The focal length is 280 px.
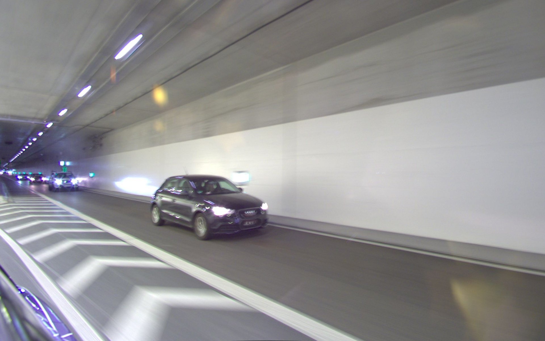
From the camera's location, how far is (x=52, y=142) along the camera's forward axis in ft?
93.6

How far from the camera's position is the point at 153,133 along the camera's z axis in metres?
17.3

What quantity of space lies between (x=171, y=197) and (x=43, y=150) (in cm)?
4122

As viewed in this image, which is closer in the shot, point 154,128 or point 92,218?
point 92,218

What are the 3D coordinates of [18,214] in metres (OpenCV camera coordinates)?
(-11.01, 1.93, 12.51)

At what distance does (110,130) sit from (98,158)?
7.28 meters

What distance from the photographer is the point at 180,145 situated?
14.7 metres

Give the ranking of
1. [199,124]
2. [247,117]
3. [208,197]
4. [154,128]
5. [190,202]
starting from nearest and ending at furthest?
1. [190,202]
2. [208,197]
3. [247,117]
4. [199,124]
5. [154,128]

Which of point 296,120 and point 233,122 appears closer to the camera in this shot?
point 296,120

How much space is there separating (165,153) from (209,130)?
15.0 ft

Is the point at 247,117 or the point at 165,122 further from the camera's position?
the point at 165,122

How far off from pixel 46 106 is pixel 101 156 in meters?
13.1

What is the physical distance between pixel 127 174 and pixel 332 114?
58.0 feet

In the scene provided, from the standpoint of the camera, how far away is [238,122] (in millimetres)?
11067

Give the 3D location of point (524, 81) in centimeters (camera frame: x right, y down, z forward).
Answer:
(463, -154, 512)

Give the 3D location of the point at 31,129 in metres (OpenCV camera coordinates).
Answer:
(-17.50, -2.88, 20.89)

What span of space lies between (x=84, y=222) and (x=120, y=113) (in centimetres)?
744

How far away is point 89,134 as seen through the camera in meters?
23.1

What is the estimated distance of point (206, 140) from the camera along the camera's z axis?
42.0 ft

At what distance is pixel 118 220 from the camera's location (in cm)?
1024

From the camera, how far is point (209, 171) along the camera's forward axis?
1255 centimetres

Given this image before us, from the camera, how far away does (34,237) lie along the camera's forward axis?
24.9 feet

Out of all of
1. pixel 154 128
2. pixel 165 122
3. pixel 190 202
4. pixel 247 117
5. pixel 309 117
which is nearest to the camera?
pixel 190 202
